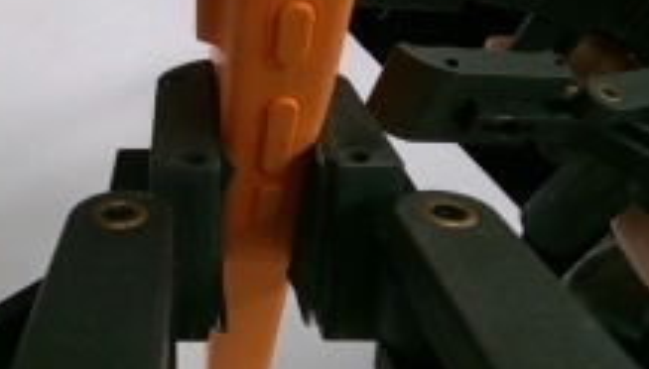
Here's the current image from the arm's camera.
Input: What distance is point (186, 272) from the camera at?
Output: 3.3 inches from the camera.
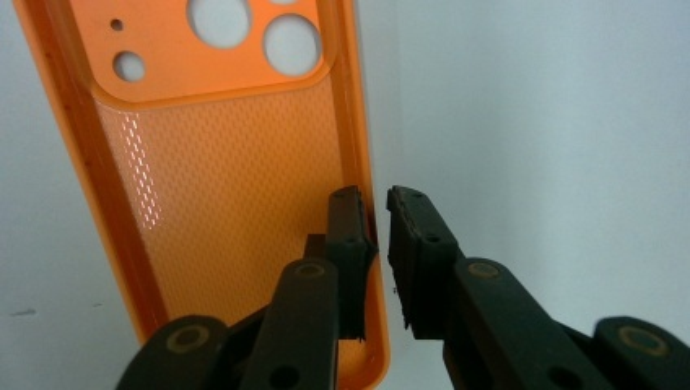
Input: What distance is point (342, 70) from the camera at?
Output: 4.1 inches from the camera.
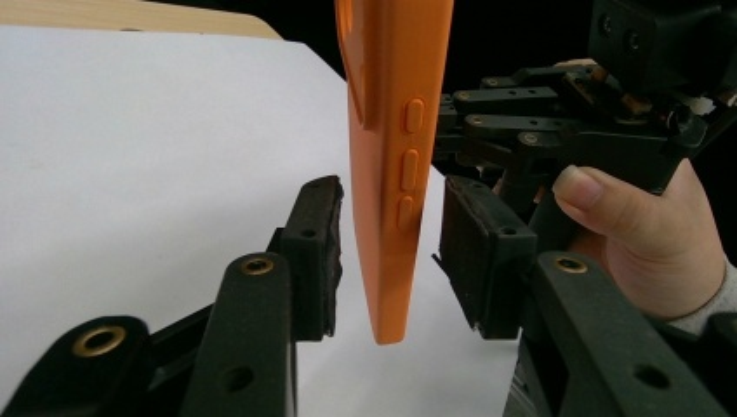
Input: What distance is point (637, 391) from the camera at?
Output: 1.9 inches from the camera.
